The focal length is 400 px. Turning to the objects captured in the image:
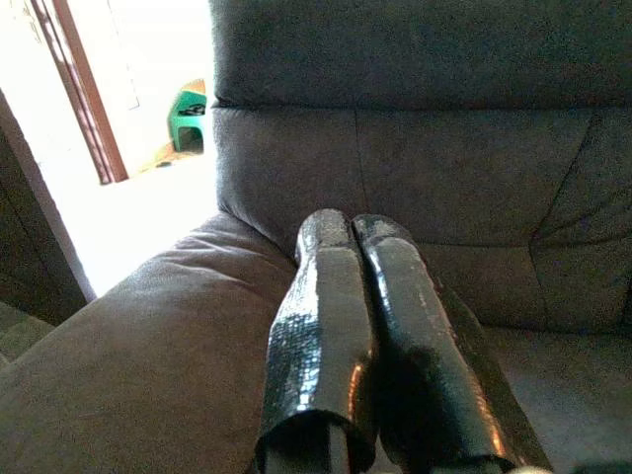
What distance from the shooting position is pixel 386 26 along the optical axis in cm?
52.5

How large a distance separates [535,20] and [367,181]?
11.15 inches

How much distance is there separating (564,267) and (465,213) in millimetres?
157

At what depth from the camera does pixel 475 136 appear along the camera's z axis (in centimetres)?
54.6

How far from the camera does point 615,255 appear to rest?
1.779 ft

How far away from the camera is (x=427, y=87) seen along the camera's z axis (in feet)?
1.778

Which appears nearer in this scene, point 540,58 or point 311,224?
point 311,224

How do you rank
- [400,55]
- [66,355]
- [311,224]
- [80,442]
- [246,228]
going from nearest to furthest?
[311,224] → [80,442] → [66,355] → [400,55] → [246,228]

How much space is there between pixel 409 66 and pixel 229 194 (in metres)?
0.344

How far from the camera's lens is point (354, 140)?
58.8 centimetres

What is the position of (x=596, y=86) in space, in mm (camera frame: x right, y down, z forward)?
(356, -181, 498)

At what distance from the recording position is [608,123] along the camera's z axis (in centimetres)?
51.5

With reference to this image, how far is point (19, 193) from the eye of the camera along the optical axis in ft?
3.208

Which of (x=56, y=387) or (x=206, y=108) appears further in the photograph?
(x=206, y=108)

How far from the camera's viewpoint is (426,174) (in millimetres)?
563

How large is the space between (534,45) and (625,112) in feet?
0.499

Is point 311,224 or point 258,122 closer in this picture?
point 311,224

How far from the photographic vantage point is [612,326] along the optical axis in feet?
1.853

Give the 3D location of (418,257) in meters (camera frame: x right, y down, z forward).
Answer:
(0.019, 0.005, 0.074)

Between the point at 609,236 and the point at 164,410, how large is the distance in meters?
0.593

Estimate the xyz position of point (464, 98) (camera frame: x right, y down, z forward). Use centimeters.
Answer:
(20.5, -17.9, 54.0)

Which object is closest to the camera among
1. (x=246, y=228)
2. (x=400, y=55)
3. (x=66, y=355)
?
(x=66, y=355)

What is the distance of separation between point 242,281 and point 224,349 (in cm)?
11.7
